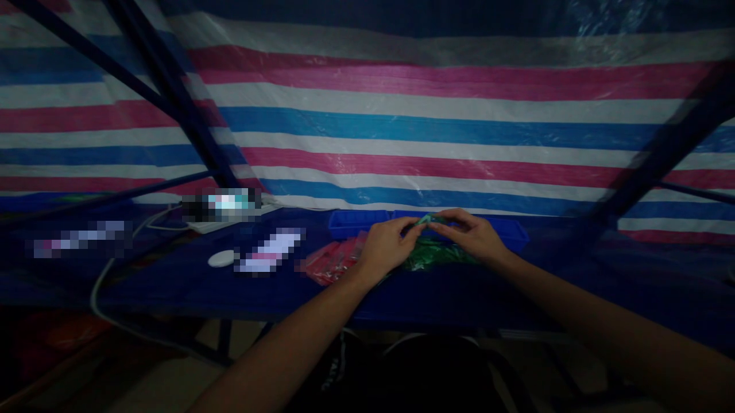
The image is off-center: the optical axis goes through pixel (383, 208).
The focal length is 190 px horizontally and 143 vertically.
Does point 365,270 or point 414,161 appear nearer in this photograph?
point 365,270

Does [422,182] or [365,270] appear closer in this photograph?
[365,270]

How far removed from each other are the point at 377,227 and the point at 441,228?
0.369ft

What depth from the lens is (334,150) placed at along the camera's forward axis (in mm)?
511

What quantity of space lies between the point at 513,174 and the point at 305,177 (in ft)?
2.092

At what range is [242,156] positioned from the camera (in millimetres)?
538

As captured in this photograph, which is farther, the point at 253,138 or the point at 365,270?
the point at 253,138

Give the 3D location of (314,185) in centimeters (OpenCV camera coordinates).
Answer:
(-22.3, -10.0, 60.8)

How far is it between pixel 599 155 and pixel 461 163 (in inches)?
13.22

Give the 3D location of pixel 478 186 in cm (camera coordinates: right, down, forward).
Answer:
(29.7, -9.5, 58.4)

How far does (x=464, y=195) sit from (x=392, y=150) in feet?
0.972

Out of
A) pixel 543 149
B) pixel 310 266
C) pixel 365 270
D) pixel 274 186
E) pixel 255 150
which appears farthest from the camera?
pixel 274 186

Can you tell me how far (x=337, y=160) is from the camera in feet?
1.712

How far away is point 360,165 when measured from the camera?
55.0 centimetres

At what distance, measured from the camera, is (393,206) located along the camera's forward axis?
61.0cm

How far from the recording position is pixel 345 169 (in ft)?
1.780

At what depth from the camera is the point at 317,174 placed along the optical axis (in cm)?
58.2

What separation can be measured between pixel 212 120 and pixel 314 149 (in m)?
0.258

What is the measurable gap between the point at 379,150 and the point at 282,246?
41.4cm

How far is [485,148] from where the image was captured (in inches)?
20.82

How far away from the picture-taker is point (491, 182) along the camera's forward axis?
22.67 inches

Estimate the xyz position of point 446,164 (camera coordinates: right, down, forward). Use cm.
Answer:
(19.0, -17.5, 55.8)

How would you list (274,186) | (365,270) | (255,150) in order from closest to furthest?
(365,270)
(255,150)
(274,186)
